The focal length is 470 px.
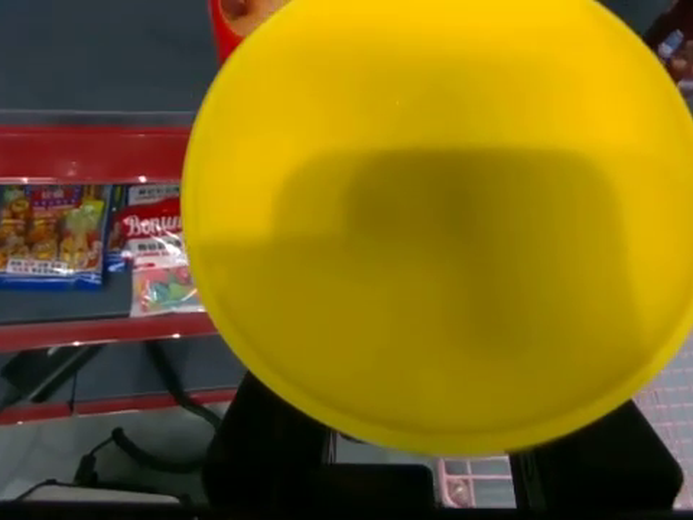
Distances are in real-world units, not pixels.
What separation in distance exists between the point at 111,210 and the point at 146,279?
12.6 cm

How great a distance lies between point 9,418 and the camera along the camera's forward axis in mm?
1022

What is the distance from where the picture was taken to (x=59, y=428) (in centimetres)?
105.8

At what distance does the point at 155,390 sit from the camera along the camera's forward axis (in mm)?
1055

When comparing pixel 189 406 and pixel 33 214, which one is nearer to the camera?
pixel 33 214

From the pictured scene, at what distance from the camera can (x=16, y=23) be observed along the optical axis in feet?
1.182

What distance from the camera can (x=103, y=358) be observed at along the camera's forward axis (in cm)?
106.8

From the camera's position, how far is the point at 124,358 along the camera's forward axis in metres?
1.072

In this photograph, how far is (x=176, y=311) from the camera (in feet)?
2.308

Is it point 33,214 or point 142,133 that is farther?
point 33,214

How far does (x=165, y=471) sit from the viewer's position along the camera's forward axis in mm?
1060

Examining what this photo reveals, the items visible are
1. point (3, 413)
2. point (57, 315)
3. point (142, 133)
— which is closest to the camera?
point (142, 133)

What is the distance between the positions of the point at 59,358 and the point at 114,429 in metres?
0.194

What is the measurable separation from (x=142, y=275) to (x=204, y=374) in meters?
0.438

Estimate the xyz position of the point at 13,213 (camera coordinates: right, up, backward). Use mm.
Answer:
(-473, 67, -707)

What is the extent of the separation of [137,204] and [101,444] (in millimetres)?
619

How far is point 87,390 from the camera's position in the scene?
3.429ft

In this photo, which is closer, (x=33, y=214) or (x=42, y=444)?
(x=33, y=214)

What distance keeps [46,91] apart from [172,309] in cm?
41.7

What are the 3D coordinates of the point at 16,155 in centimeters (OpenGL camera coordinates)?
(-21.7, 6.9, -32.8)

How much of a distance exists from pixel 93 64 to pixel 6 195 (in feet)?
1.603

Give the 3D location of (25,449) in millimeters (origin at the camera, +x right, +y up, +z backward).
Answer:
(-681, -405, -1053)

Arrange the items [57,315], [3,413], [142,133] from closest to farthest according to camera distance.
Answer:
[142,133] → [57,315] → [3,413]
